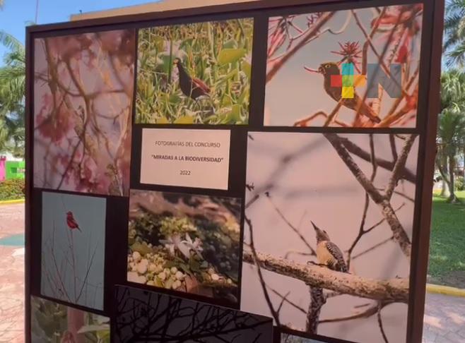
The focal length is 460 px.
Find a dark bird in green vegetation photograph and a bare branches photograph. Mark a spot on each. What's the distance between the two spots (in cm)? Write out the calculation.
Dark bird in green vegetation photograph: pixel (195, 73), depth: about 141.0 cm
Bare branches photograph: pixel (83, 111), depth: about 157.8 cm
Difference across the image: about 41.0 cm
Depth difference = 157.8 - 141.0 = 16.8 cm
Total distance = sqrt(difference across the image^2 + depth difference^2) = sqrt(41.0^2 + 16.8^2) = 44.3 cm
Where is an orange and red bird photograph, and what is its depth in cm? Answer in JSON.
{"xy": [336, 54], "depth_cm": 126.9}
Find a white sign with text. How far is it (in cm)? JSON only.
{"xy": [185, 157], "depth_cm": 142.7}
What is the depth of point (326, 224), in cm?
128.7
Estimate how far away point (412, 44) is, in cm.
121.3
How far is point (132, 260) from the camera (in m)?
1.515
